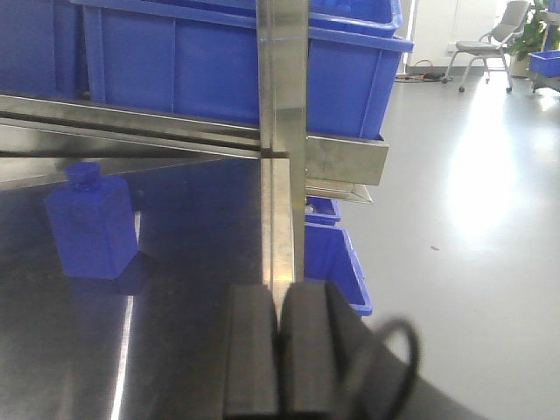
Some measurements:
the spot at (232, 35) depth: 599 millimetres
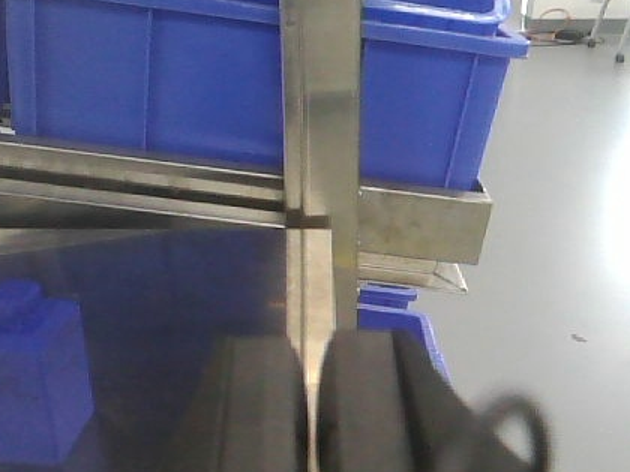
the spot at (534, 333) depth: 1764 millimetres
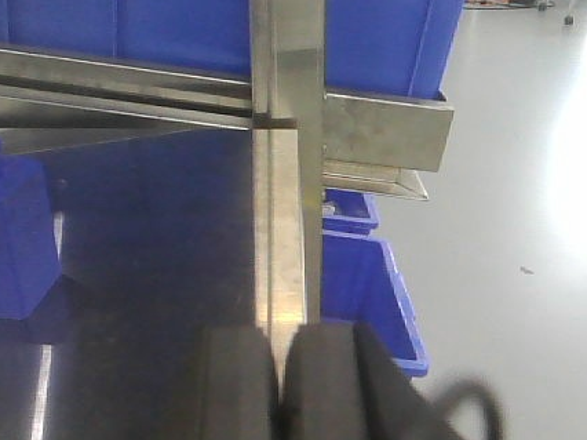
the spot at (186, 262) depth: 400 millimetres
